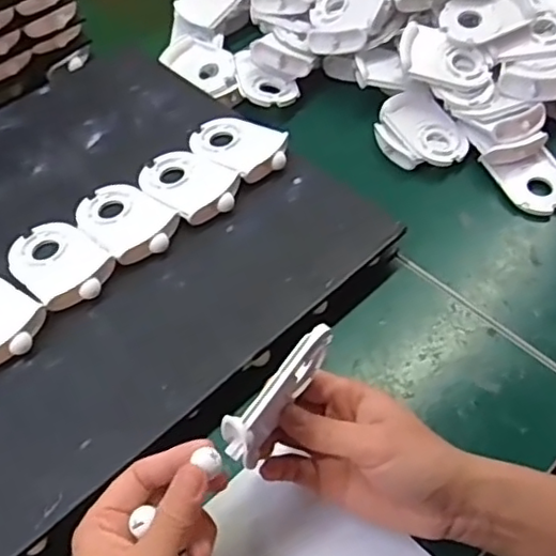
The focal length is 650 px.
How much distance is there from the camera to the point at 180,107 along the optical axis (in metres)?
0.61

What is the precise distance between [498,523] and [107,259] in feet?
1.04

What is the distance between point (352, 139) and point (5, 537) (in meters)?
0.43

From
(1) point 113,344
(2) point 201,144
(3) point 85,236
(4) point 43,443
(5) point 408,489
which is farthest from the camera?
(2) point 201,144

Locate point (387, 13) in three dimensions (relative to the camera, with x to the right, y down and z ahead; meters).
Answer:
(0.103, -0.248, 0.612)

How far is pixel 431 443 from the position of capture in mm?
367

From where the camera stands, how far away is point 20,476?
0.40 metres

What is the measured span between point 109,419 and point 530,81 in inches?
17.63

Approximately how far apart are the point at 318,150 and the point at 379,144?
57 mm

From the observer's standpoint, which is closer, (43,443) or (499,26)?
(43,443)

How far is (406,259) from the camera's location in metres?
0.53

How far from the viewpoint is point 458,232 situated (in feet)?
1.78

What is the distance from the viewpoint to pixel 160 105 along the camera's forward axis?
2.008ft

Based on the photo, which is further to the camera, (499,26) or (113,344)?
(499,26)

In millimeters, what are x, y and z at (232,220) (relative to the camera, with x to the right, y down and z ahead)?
(-36, -46, 522)

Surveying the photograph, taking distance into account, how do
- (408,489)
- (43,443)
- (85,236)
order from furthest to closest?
(85,236)
(43,443)
(408,489)

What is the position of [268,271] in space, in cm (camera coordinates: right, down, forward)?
(-0.6, -0.5, 48.8)

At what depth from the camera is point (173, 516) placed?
321mm

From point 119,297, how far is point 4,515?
16.2cm

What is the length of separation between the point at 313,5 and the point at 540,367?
41.3 centimetres

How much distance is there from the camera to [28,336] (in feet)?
1.48

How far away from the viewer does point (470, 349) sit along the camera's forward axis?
473mm

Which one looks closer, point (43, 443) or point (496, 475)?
point (496, 475)
